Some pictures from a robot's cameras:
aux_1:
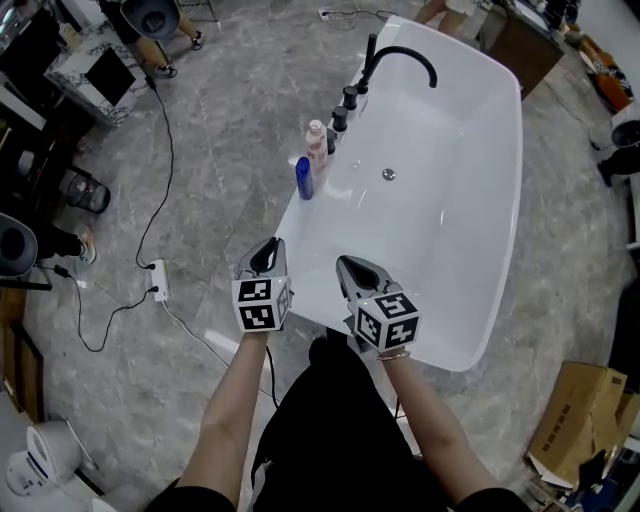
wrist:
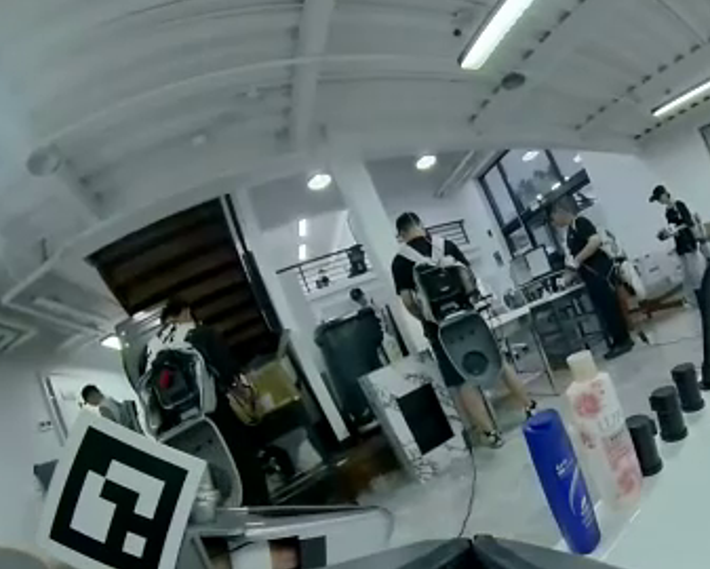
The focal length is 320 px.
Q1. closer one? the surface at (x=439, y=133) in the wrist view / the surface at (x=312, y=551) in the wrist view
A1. The surface at (x=312, y=551) in the wrist view.

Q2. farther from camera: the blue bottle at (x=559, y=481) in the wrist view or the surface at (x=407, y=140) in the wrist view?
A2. The surface at (x=407, y=140) in the wrist view.

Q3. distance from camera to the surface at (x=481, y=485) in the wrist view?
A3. 1.34 meters.

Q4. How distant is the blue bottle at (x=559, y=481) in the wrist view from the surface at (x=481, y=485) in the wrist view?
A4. 1.47 meters.

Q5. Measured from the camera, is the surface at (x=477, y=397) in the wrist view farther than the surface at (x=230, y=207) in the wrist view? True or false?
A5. False.

